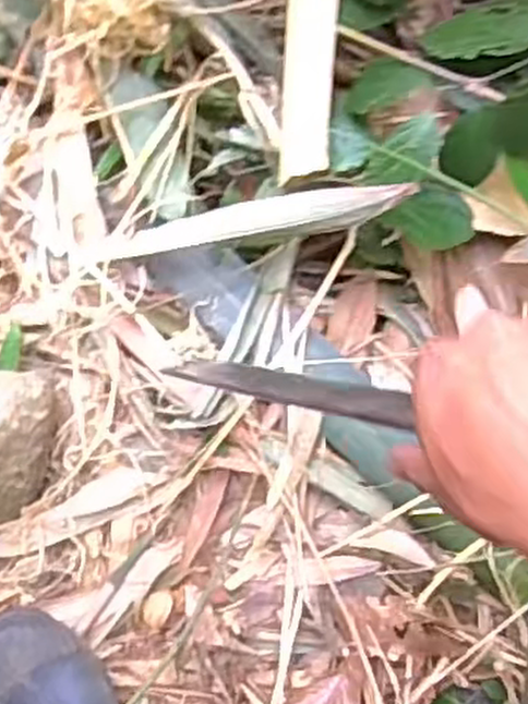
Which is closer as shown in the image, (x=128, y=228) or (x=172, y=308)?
(x=128, y=228)

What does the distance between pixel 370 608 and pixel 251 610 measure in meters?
0.092

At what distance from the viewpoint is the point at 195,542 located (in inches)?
24.28

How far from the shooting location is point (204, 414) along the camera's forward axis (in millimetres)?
628

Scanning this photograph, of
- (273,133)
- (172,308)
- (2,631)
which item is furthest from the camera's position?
(172,308)

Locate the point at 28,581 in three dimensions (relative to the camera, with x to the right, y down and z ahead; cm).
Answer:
(-17.6, 17.2, 59.7)

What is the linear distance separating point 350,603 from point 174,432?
0.626 feet

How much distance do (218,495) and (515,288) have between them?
0.280 meters

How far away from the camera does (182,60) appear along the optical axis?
2.104 feet

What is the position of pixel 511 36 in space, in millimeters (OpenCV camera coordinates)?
(155, -197, 580)

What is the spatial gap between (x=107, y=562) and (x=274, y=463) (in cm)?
15.1

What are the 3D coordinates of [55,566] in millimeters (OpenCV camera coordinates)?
(-159, 163, 608)

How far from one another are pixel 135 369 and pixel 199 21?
251 millimetres

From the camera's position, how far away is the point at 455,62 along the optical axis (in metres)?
0.596

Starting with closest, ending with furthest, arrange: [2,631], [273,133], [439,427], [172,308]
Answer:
[439,427], [2,631], [273,133], [172,308]

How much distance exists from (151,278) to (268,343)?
118 mm

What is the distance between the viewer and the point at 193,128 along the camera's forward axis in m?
0.637

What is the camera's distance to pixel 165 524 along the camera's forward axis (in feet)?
2.134

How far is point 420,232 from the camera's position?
659 mm

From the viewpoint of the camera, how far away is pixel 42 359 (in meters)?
0.669

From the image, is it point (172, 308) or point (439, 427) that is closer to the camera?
point (439, 427)

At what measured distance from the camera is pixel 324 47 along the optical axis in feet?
1.965
